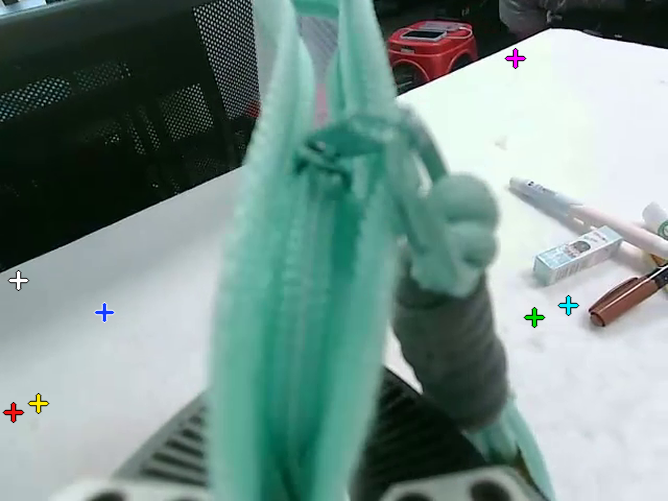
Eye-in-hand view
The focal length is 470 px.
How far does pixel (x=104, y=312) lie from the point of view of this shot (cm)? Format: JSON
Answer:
{"answer_cm": 36.6}
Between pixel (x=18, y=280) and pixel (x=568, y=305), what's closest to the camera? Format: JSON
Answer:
{"answer": "pixel (x=568, y=305)"}
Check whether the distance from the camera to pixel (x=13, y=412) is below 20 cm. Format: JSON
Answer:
{"answer": false}
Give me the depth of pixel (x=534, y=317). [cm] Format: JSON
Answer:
{"answer_cm": 30.1}
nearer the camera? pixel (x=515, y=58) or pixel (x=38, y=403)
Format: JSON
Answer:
{"answer": "pixel (x=38, y=403)"}
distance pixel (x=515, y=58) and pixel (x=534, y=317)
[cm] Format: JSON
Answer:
{"answer_cm": 45.3}
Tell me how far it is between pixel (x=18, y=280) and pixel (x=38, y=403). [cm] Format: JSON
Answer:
{"answer_cm": 14.5}
